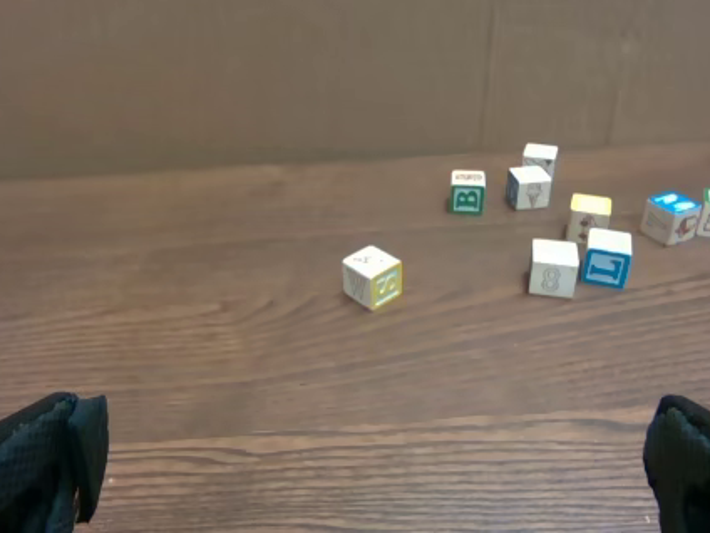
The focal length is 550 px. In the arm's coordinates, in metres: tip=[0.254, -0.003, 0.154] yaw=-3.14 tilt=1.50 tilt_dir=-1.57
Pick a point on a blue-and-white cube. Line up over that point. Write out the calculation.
Blue-and-white cube: at (608, 257)
Where the gripper would land: below the image
Error right in the image ~ 0.173 m
Error up in the image ~ 0.257 m
Image right, in the arm's axes = (cos(yaw), sin(yaw)) = (cos(-3.14), sin(-3.14)) = (-1.000, -0.002)
Image up, in the arm's axes = (-sin(yaw), cos(yaw)) = (0.002, -1.000)
Move = error right * image right + error up * image up = 0.173 * (-1.000, -0.002) + 0.257 * (0.002, -1.000) = (-0.172, -0.257) m
Goal = tip + move = (0.254, -0.003) + (-0.172, -0.257) = (0.082, -0.260) m
Distance to move = sqrt((-0.172)**2 + (-0.257)**2) = 0.309 m
Lined up to begin with (within 0.02 m)? 0.309 >= 0.02, so no
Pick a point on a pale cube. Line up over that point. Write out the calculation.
Pale cube: at (556, 255)
Where the gripper would land: below the image
Error right in the image ~ 0.136 m
Error up in the image ~ 0.257 m
Image right, in the arm's axes = (cos(yaw), sin(yaw)) = (cos(-3.14), sin(-3.14)) = (-1.000, -0.002)
Image up, in the arm's axes = (-sin(yaw), cos(yaw)) = (0.002, -1.000)
Move = error right * image right + error up * image up = 0.136 * (-1.000, -0.002) + 0.257 * (0.002, -1.000) = (-0.135, -0.257) m
Goal = tip + move = (0.254, -0.003) + (-0.135, -0.257) = (0.119, -0.260) m
Distance to move = sqrt((-0.135)**2 + (-0.257)**2) = 0.290 m
Lined up to begin with (within 0.02 m)? 0.290 >= 0.02, so no
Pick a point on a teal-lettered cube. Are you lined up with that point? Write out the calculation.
Teal-lettered cube: at (466, 180)
Where the gripper would land: below the image
Error right in the image ~ 0.095 m
Error up in the image ~ 0.380 m
Image right, in the arm's axes = (cos(yaw), sin(yaw)) = (cos(-3.14), sin(-3.14)) = (-1.000, -0.002)
Image up, in the arm's axes = (-sin(yaw), cos(yaw)) = (0.002, -1.000)
Move = error right * image right + error up * image up = 0.095 * (-1.000, -0.002) + 0.380 * (0.002, -1.000) = (-0.094, -0.380) m
Goal = tip + move = (0.254, -0.003) + (-0.094, -0.380) = (0.160, -0.383) m
Distance to move = sqrt((-0.094)**2 + (-0.380)**2) = 0.391 m
Lined up (within 0.02 m)? 0.391 >= 0.02, so no
